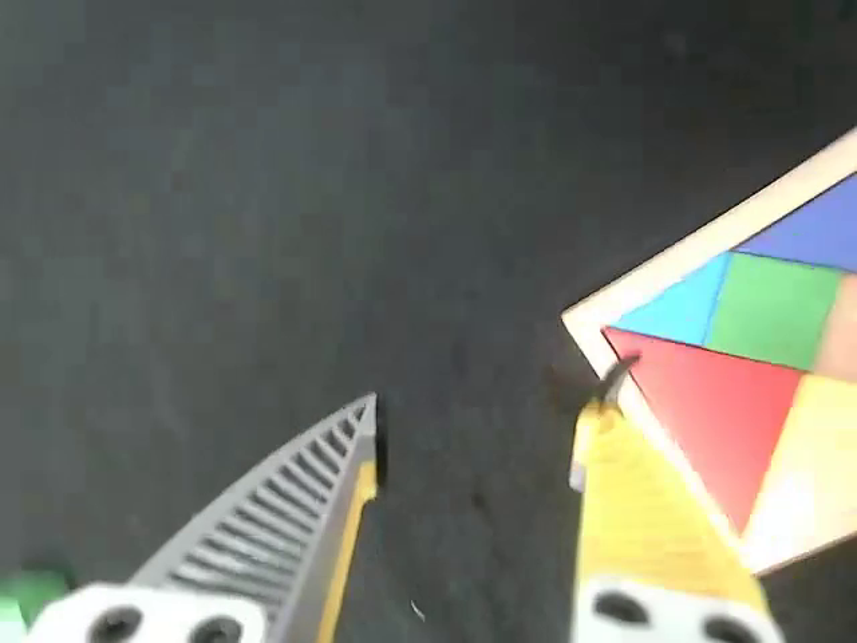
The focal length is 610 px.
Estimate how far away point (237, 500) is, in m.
0.095
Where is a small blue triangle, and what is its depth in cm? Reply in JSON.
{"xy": [676, 315], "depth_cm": 21.5}
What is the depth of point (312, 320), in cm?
26.2
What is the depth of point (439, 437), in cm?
25.2
